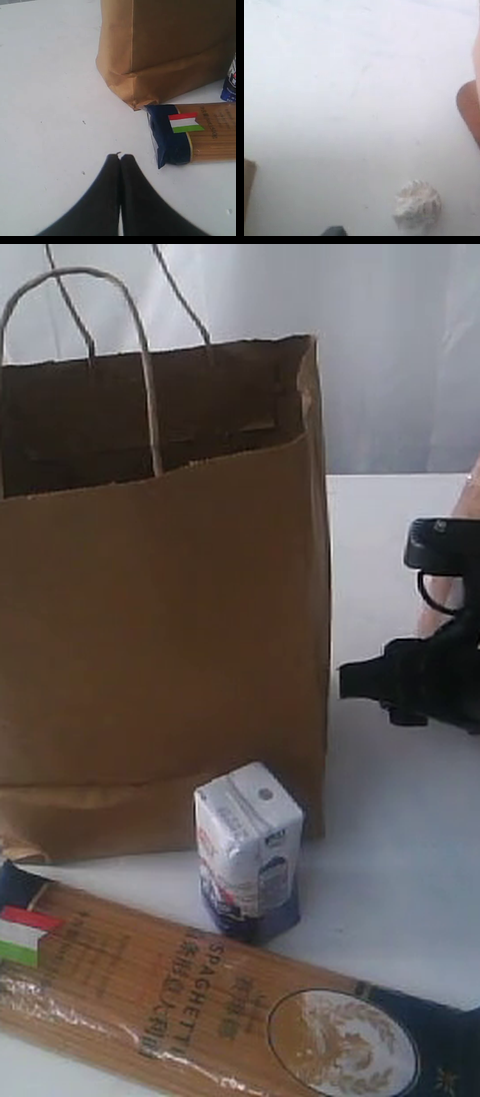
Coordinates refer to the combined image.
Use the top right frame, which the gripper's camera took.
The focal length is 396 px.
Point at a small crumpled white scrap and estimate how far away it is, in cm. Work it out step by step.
Location: (417, 205)
Endpoints: (409, 232), (425, 182)
Apparent size = √((425 - 409)² + (232 - 182)²) = 52 px
Real size ≈ 2.0 cm
Distance = focal length × real size / apparent size = 396 × 2.0 / 52 = 15.2 cm
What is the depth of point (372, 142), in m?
0.161
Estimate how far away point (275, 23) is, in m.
0.188
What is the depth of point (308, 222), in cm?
15.2
